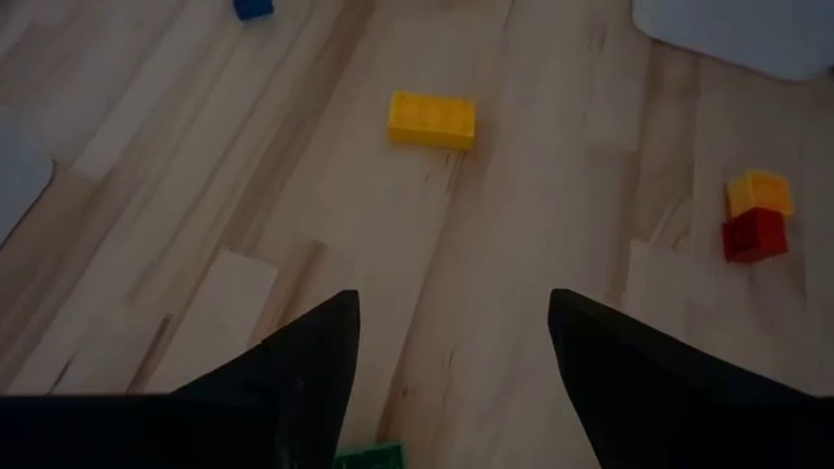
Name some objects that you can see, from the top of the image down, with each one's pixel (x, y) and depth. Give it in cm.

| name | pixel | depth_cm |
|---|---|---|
| white flat object | [782, 39] | 35.4 |
| yellow toy brick | [415, 119] | 30.6 |
| yellow toy brick | [756, 188] | 31.5 |
| red toy brick | [752, 236] | 29.9 |

